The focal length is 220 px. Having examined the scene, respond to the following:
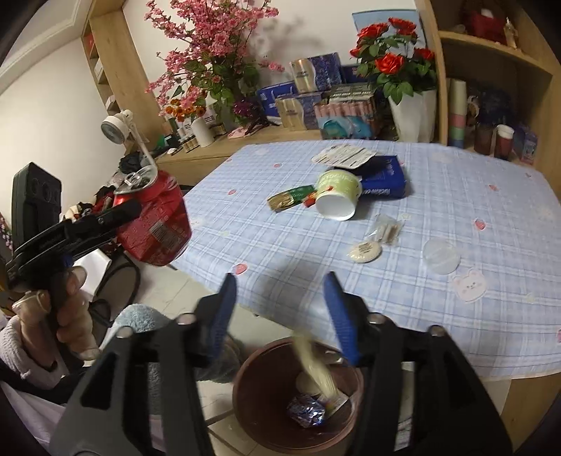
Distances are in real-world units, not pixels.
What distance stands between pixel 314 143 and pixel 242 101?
63.3cm

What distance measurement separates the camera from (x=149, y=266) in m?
1.294

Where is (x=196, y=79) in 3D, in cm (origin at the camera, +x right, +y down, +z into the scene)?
(-44.8, -76.7, 89.0)

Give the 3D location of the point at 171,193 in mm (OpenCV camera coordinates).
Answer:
(-124, -35, 221)

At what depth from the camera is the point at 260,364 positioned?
404 millimetres

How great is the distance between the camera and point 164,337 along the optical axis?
63 millimetres

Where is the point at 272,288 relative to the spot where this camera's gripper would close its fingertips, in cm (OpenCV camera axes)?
(-1.5, 6.3, 20.1)

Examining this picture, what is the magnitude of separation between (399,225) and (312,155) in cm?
37.7

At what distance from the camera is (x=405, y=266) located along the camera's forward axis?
0.283 meters

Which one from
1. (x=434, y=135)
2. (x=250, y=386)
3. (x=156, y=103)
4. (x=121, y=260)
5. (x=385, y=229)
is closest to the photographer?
(x=385, y=229)

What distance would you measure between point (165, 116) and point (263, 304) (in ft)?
6.901

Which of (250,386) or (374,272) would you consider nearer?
(374,272)

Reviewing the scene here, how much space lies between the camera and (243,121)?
3.721 ft

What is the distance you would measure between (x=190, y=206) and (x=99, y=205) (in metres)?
1.475

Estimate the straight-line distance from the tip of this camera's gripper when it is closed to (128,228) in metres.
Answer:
0.162

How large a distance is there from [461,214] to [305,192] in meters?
0.342

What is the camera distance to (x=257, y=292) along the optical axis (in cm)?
33.7

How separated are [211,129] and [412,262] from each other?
145.4cm

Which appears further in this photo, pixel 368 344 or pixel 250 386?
pixel 250 386

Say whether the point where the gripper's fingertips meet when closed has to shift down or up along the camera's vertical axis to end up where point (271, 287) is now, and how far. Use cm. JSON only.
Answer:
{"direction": "down", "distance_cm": 6.3}

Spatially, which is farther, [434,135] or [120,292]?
[120,292]

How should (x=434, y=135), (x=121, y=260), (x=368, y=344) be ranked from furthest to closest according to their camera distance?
(x=121, y=260), (x=434, y=135), (x=368, y=344)

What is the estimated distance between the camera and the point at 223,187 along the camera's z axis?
64.8 centimetres

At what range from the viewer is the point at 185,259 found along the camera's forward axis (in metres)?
0.458

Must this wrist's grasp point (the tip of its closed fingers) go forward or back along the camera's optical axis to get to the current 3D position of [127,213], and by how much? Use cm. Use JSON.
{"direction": "forward", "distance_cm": 2.5}

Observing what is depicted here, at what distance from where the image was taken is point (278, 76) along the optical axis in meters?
0.973

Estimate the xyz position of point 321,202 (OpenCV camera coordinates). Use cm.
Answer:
(7.0, -3.9, 37.3)
